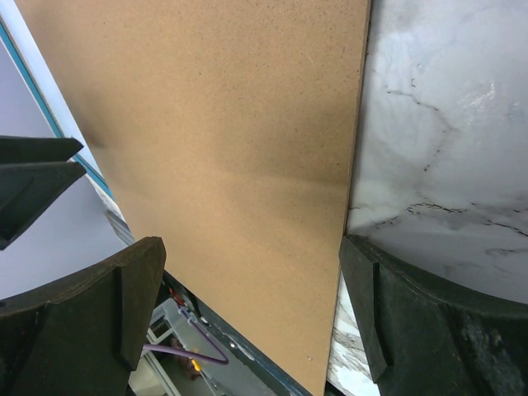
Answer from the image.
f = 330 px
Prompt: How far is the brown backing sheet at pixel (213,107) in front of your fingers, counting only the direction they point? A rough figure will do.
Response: Still 6 centimetres.

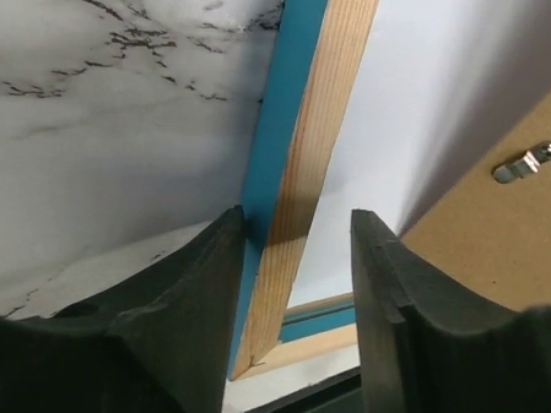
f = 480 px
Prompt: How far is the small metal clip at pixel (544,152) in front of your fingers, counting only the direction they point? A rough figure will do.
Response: Still 3 centimetres.

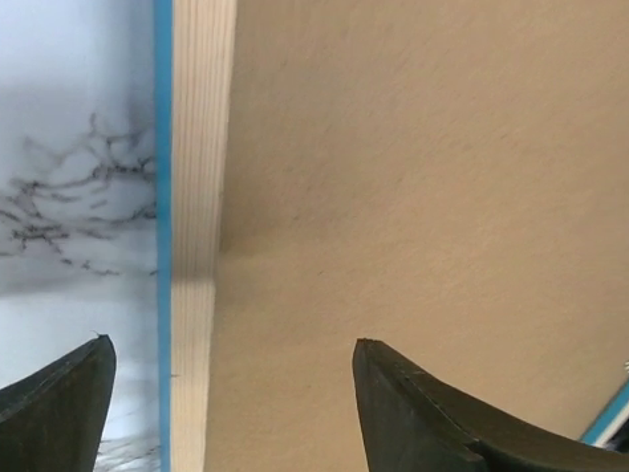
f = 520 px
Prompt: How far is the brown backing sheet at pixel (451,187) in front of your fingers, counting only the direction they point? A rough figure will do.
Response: Still 7 centimetres.

